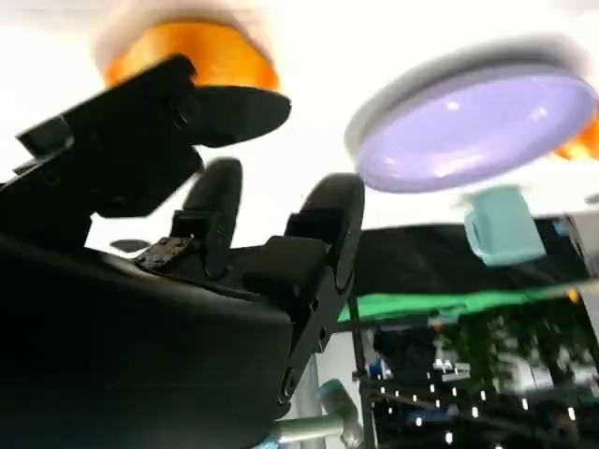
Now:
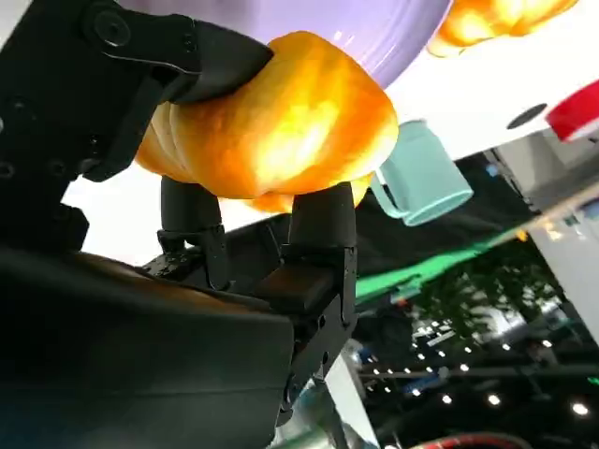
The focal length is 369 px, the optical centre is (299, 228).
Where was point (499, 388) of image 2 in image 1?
[507, 442]
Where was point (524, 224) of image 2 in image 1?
[578, 285]
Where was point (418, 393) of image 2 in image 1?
[420, 423]
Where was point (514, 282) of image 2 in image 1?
[551, 339]
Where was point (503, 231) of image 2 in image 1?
[555, 285]
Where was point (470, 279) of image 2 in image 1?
[505, 324]
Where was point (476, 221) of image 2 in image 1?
[534, 270]
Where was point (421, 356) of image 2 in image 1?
[432, 388]
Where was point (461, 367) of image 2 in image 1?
[472, 410]
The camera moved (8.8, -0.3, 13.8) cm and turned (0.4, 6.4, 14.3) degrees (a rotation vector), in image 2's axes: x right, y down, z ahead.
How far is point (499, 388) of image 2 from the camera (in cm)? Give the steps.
Match in image 1: (507, 442)
Lens distortion: small
Corrected for the turn = (507, 442) rotated by (-0.4, -6.4, -14.3) degrees = (500, 382)
Shift in y = 382 - 388 = -6 px, too small to triangulate
Estimated depth ~ 397.3 cm
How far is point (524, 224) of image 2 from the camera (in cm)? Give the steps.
Match in image 1: (578, 285)
Lens distortion: small
Corrected for the turn = (578, 285) rotated by (-0.4, -6.4, -14.3) degrees = (524, 223)
Shift in y = 223 - 224 = -1 px, too small to triangulate
Estimated depth ~ 101.2 cm
